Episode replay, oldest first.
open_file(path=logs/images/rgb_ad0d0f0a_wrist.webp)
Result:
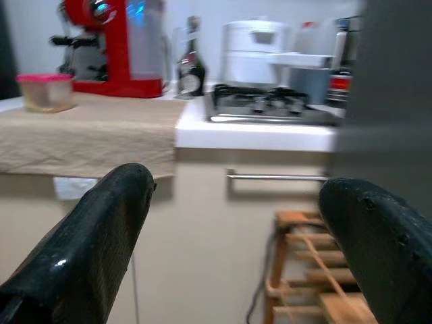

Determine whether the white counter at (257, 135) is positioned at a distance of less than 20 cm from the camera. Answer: No
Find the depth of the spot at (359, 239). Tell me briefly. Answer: It's 8.0 cm away.
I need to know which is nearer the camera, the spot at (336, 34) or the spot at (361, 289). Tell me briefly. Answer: The spot at (361, 289) sits closer.
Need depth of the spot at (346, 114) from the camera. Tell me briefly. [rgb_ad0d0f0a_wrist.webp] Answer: The camera is 43.1 cm from the spot at (346, 114).
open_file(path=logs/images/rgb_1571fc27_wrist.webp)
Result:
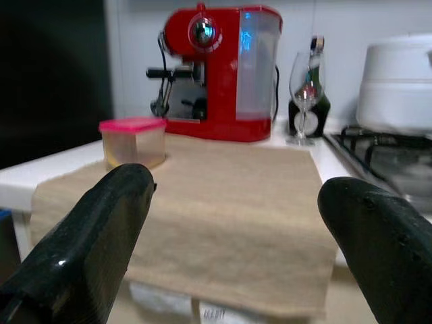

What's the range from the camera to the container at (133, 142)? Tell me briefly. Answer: Somewhere near 35.2 cm.
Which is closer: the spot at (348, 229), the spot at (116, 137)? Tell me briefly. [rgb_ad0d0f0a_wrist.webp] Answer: It's the spot at (348, 229).
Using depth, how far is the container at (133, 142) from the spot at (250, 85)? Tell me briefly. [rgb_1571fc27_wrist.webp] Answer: Best guess: 30.4 cm.
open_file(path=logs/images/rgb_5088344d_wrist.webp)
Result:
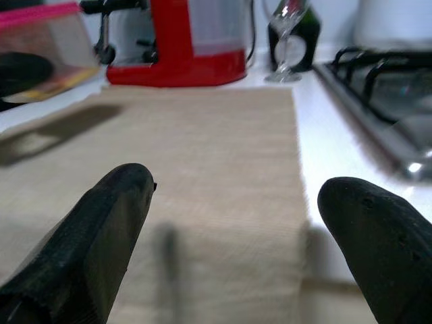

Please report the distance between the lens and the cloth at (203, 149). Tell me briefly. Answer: About 22.4 cm from the camera.
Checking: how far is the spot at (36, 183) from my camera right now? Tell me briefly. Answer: 19.0 cm from the camera.
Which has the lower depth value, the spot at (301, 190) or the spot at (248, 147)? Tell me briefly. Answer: The spot at (301, 190).
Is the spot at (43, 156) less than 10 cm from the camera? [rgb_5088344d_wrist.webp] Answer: No
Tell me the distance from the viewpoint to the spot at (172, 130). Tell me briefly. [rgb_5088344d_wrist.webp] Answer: Close to 27.2 cm.
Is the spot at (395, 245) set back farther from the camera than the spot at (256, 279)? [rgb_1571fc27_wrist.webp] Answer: No
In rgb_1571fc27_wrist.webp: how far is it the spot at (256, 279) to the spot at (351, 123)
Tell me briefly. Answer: Roughly 58.0 cm.
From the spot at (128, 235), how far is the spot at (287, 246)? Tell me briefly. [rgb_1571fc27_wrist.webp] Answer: 20.4 cm or so.
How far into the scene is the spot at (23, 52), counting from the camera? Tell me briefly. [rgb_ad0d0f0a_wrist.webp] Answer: About 89.2 cm from the camera.
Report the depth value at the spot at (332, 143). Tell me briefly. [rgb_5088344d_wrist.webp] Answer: Close to 21.9 cm.
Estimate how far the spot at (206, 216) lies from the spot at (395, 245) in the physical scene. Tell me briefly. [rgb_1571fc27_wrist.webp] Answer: 21.5 cm
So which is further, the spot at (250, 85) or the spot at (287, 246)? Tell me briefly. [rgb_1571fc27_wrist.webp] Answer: Farther: the spot at (250, 85)
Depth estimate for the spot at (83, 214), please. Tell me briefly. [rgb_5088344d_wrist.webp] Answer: Roughly 6.5 cm.
